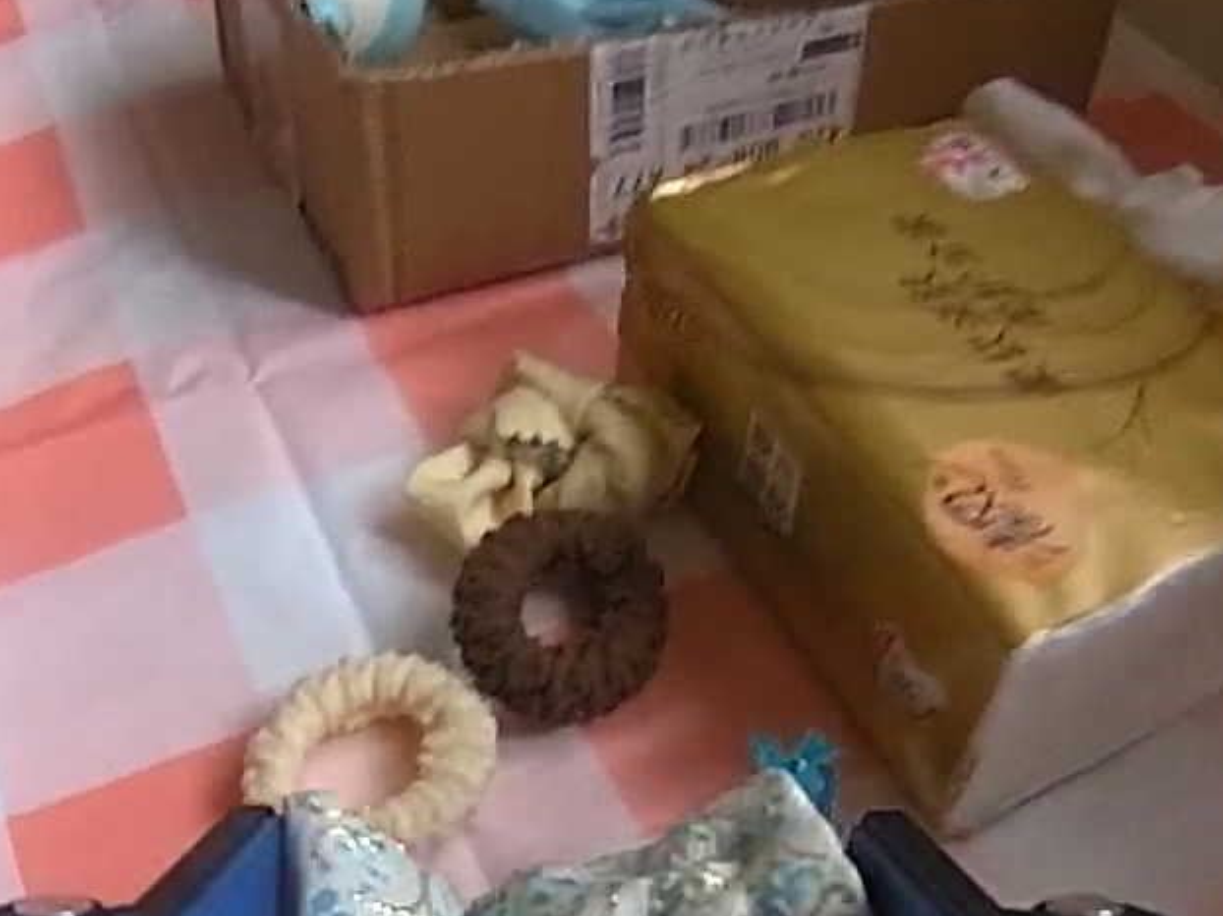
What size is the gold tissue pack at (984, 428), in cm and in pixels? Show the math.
True span ≈ 14.1 cm
Edges: (781, 157), (1191, 705)
Span in pixels = √((1191 − 781)² + (705 − 157)²) = 684 px
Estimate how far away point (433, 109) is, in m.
0.312
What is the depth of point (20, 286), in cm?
36.4
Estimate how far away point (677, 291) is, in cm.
29.3
